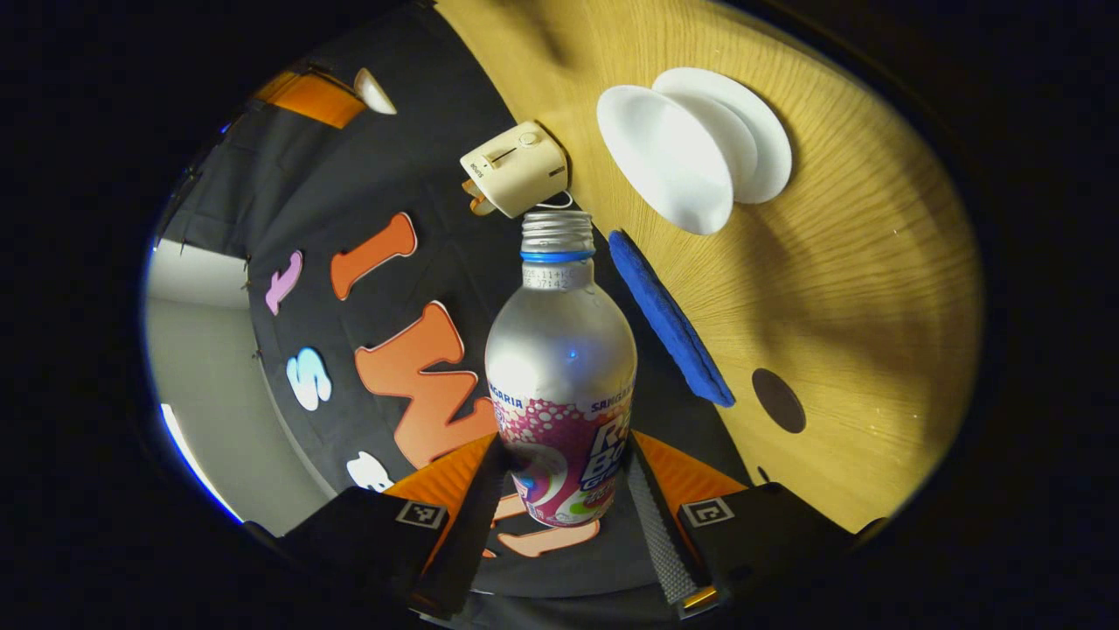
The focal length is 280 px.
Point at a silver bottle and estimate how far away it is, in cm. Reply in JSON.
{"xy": [561, 351], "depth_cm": 8.1}
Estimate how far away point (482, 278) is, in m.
0.59
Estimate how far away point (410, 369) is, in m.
0.57
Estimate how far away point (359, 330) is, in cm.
58.3
